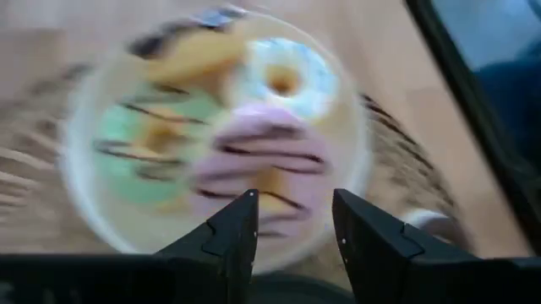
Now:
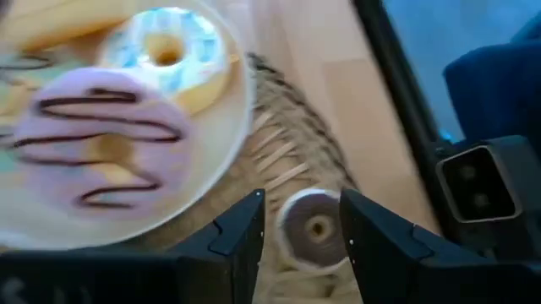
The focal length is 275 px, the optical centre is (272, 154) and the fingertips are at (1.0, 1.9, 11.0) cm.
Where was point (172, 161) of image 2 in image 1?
[318, 191]
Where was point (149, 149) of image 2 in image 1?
[301, 180]
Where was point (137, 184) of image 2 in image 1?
[288, 214]
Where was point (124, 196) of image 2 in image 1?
[280, 226]
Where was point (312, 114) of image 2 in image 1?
[407, 139]
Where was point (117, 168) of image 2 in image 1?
[272, 198]
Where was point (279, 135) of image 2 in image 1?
[379, 159]
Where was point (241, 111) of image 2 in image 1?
[356, 139]
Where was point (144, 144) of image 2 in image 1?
[297, 176]
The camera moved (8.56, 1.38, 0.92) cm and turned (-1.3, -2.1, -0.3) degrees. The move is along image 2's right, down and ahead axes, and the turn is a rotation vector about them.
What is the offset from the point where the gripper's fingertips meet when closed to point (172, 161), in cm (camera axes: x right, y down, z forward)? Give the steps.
Same point in image 1: (318, 191)
Lens distortion: small
Corrected for the turn = (318, 191) rotated by (1.3, 2.1, 0.3) degrees = (328, 185)
Parallax in x = 328 − 172 = 156 px
Pixels from centre = 328 − 272 = 56 px
Depth = (focal length × move right − pixels from centre × move ahead) / parallax = (275 × 8.56 − 56 × 0.92) / 156 = (2354 − 51.52) / 156 = 2302.48 / 156 = 14.8 cm
Right of the camera = (x − centre x) × depth / focal length = (172 − 272) × 14.8 / 275 = -5.4 cm
Down from the camera = (y − centre y) × depth / focal length = (161 − 154) × 14.8 / 275 = 0.4 cm
From the fingertips = (right, down, depth) − fingertips = (-5.4, 0.4, 14.8) − (1.0, 1.9, 11.0) = (-6.4, -1.5, 3.8) cm
Between the fingers? no
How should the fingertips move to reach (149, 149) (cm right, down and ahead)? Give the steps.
Same point in image 1: (301, 180)
Lens distortion: small
Corrected for the turn = (301, 180) rotated by (1.3, 2.1, 0.3) degrees = (311, 174)
Parallax in x = 311 − 149 = 162 px
Pixels from centre = 311 − 272 = 39 px
Depth = (focal length × move right − pixels from centre × move ahead) / parallax = (275 × 8.56 − 39 × 0.92) / 162 = (2354 − 35.88) / 162 = 2318.12 / 162 = 14.3 cm
Right of the camera = (x − centre x) × depth / focal length = (149 − 272) × 14.3 / 275 = -6.4 cm
Down from the camera = (y − centre y) × depth / focal length = (149 − 154) × 14.3 / 275 = -0.3 cm
From the fingertips = (right, down, depth) − fingertips = (-6.4, -0.3, 14.3) − (1.0, 1.9, 11.0) = (-7.4, -2.2, 3.3) cm
Between the fingers? no
